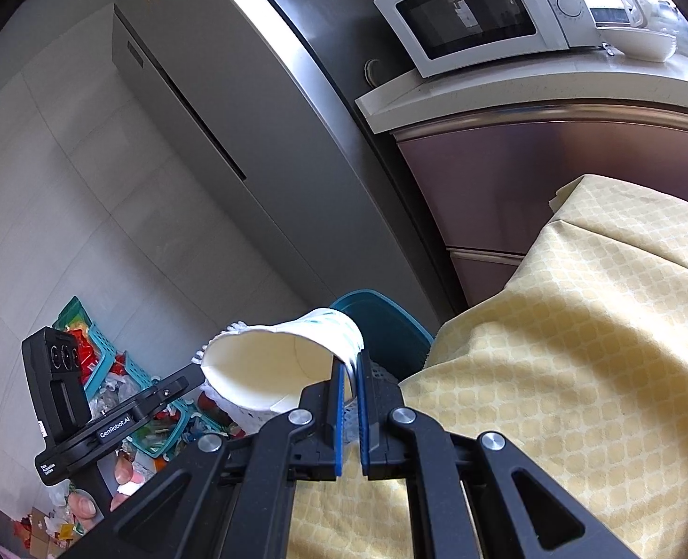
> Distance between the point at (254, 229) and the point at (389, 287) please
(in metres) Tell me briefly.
I get 0.660 m.
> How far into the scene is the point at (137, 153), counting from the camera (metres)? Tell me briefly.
About 0.953 m.
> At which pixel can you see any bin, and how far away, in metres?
(388, 327), 0.357 m
